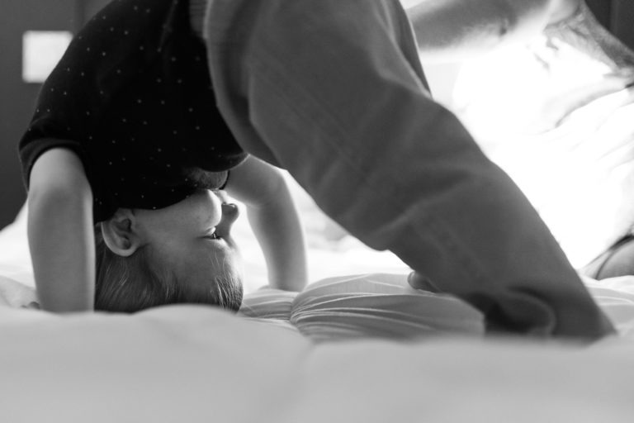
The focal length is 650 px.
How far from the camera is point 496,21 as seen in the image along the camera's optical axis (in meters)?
0.78

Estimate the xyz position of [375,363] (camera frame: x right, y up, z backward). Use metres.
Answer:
(0.03, -0.07, -0.30)

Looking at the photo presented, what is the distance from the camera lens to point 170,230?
803mm

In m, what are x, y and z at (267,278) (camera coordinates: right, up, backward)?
(-0.09, -0.12, -1.15)

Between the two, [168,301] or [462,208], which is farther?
[168,301]

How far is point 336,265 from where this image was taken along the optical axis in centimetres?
127

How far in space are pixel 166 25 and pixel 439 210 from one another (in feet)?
1.21

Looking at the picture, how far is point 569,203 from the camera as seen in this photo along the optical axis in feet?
4.18

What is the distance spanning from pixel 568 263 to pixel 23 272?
81 centimetres

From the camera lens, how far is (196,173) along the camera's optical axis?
772 millimetres

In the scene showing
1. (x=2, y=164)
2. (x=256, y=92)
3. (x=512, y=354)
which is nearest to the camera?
(x=512, y=354)

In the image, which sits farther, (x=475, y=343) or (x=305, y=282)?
(x=305, y=282)

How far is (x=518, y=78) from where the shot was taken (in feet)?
5.02

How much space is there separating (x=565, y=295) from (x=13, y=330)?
0.31m

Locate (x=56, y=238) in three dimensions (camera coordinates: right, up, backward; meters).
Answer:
(-0.25, -0.03, -0.62)

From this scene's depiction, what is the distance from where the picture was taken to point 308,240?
1.57 metres

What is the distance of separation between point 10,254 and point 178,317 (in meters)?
0.92

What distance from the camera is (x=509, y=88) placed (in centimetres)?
153

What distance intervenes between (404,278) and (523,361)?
551 mm

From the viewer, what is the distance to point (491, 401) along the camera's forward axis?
0.26 m

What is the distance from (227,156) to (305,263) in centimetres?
36

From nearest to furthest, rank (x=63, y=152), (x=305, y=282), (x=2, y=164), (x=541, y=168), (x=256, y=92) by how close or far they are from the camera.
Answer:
(x=256, y=92) → (x=63, y=152) → (x=305, y=282) → (x=541, y=168) → (x=2, y=164)

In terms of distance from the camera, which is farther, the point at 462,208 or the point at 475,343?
the point at 462,208
